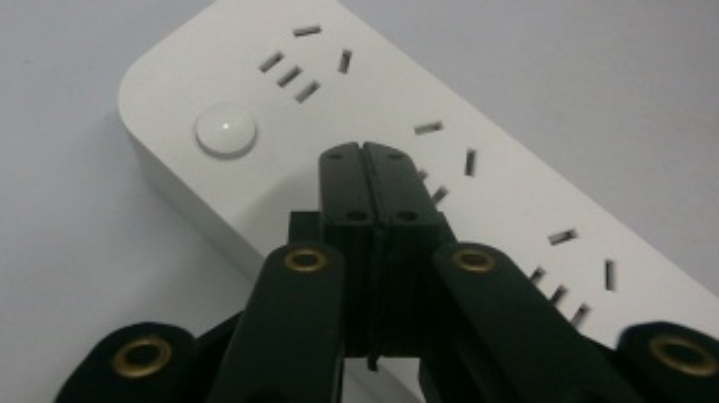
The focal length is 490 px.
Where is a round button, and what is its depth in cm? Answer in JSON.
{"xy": [226, 127], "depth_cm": 11.8}
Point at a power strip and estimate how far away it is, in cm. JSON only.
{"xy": [276, 79], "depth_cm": 12.7}
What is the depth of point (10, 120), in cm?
14.8
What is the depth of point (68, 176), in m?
0.14
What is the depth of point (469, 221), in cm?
11.8
